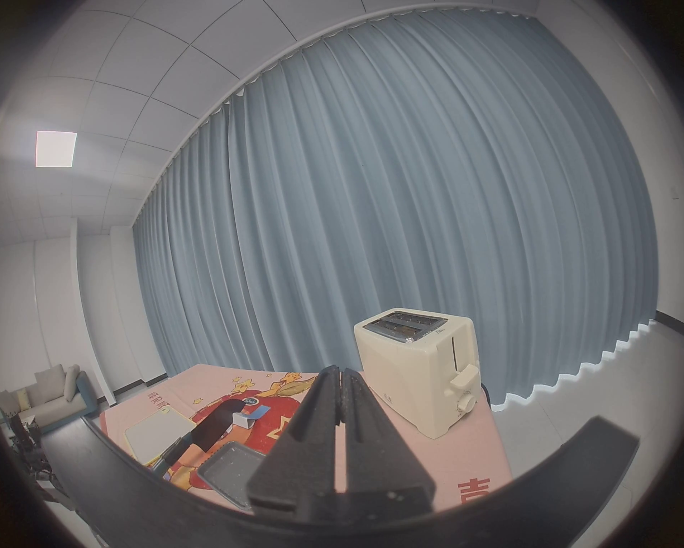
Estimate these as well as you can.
Which of these two is further from the camera: point column 212, row 231, point column 400, row 114?

point column 212, row 231

distance from point column 213, row 321 to point column 493, row 148, in millimeters? Roughly is fine.

2317

depth of point column 404, row 150
Give it in millimeters. Roughly is fine.

823

Is the gap between the camera and point column 299, row 332 smaller than 3000 mm? (yes/no)

yes

Looking from the camera, how much further away is point column 257, row 141 than point column 493, row 148, in millimeters? Roughly is fine.

461

Estimate depth: point column 213, row 321. Give it in millimeters. Roughly is fine.

1456

How far is point column 299, row 332 away from point column 257, row 141, in millimeters? Roughly is fine.

1368

